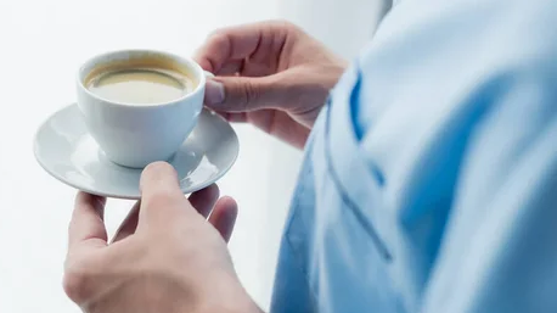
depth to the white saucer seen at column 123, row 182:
0.715 metres
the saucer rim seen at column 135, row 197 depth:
0.693 metres
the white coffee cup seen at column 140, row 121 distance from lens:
0.689 metres
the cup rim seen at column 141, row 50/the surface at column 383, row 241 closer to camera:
The surface at column 383, row 241
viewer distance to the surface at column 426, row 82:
0.554 metres
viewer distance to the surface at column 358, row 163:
0.576 metres
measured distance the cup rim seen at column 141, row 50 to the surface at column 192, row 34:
0.171 metres
